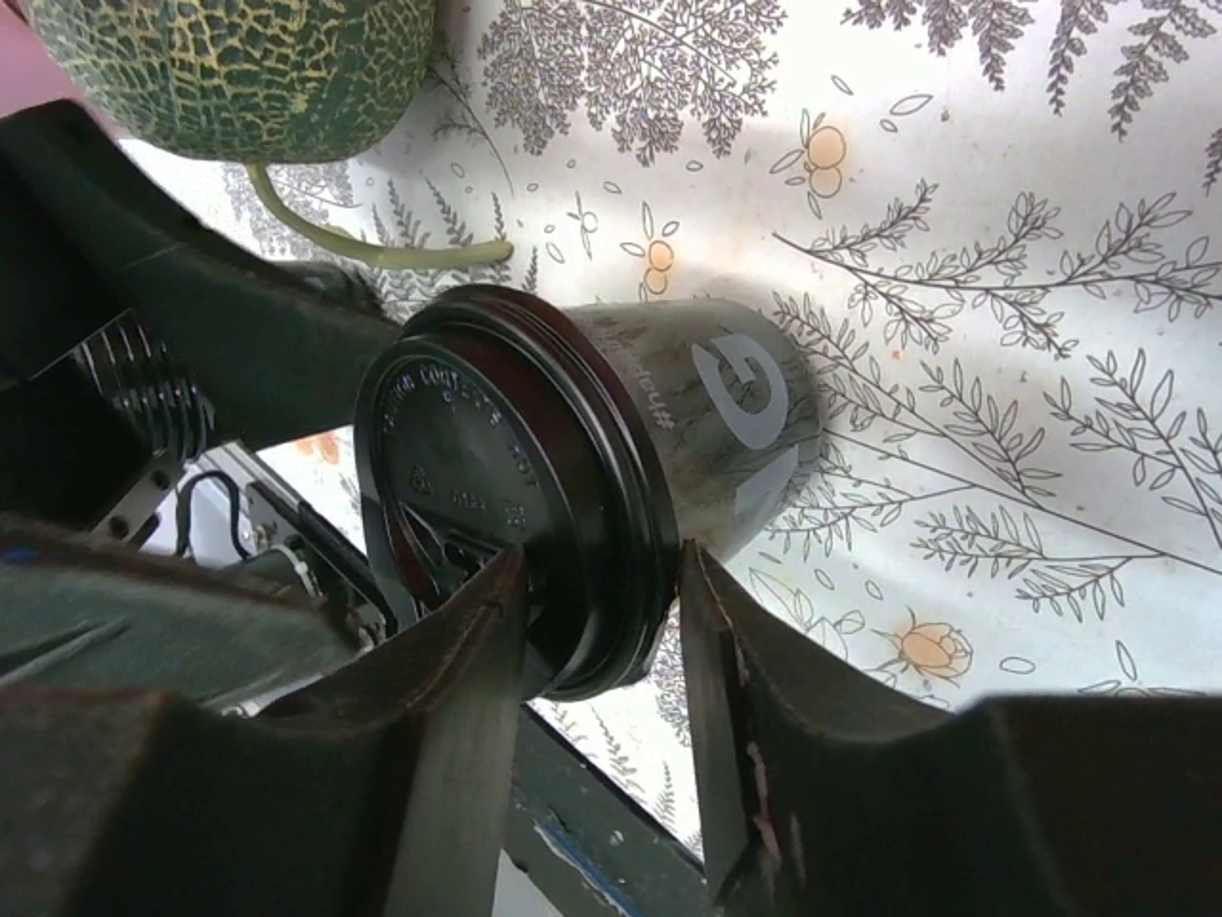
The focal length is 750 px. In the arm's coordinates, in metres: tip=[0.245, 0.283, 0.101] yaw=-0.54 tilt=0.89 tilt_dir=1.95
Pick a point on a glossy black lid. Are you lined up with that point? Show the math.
Glossy black lid: pixel (461, 480)
Going straight down, the gripper lands at: (745, 494)
Offset right in the image ~ -0.026 m
Offset up in the image ~ 0.015 m
Image right, in the arm's axes = (cos(yaw), sin(yaw)) = (cos(-0.54), sin(-0.54)) = (0.858, -0.514)
Image up, in the arm's axes = (-sin(yaw), cos(yaw)) = (0.514, 0.858)
Move = offset right * image right + offset up * image up = -0.026 * (0.858, -0.514) + 0.015 * (0.514, 0.858) = (-0.015, 0.026) m
Goal = tip + move = (0.245, 0.283) + (-0.015, 0.026) = (0.230, 0.309) m
Distance to move = sqrt((-0.015)**2 + 0.026**2) = 0.030 m
Lined up (within 0.02 m)? 0.030 >= 0.02, so no
